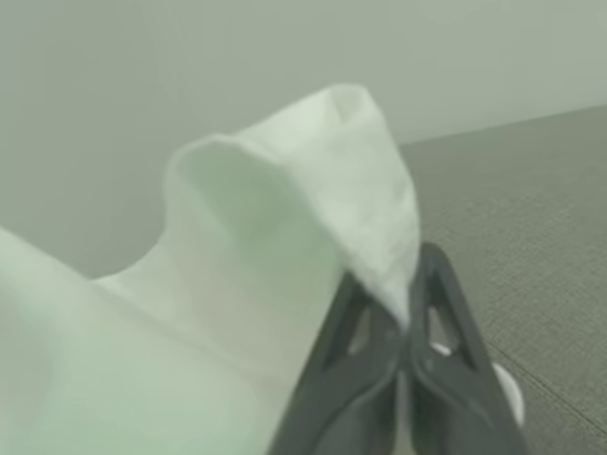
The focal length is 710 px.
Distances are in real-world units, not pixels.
The spot at pixel (451, 168) lies at a distance from the spot at pixel (487, 120) of about 21.9 cm.
Between the spot at pixel (572, 378) and the spot at pixel (283, 23), the distance is 41.6 cm.
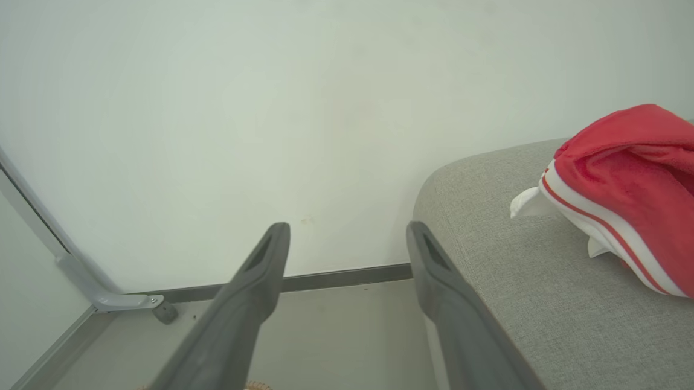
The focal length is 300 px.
The spot at pixel (368, 105) lies at a distance from the spot at pixel (163, 127) of about 40.0 cm.
Between the spot at pixel (455, 106) and the spot at pixel (224, 387), the distance is 54.6 cm.
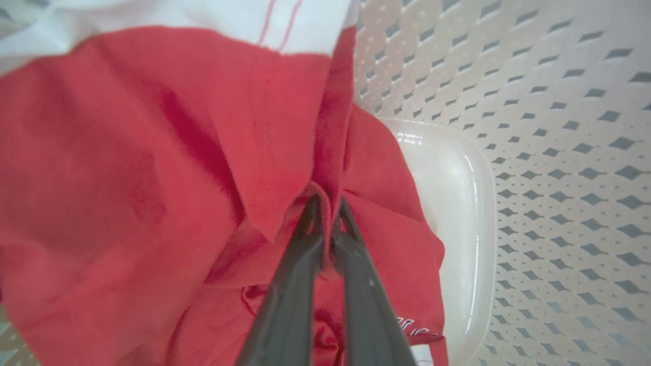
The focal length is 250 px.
The spot at pixel (587, 124) lies at a distance from the spot at pixel (491, 39) of about 6.4 cm.
Between the spot at pixel (472, 131) and the spot at pixel (533, 117), the distance is 3.9 cm.
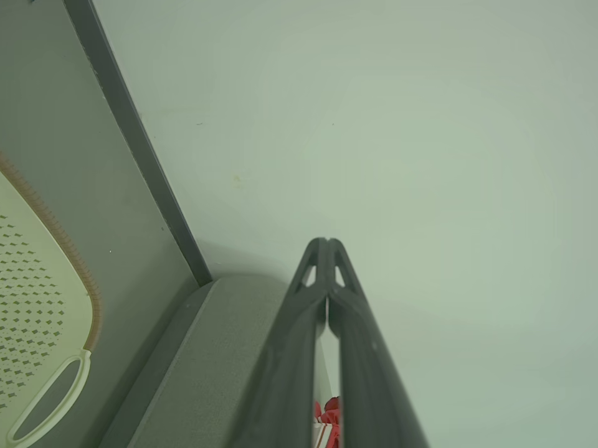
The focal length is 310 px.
The spot at pixel (433, 18) lies at a distance from the spot at pixel (124, 252) of about 71.0 cm.
Between the spot at pixel (391, 81) and the spot at pixel (92, 130), the distance is 55.4 cm.
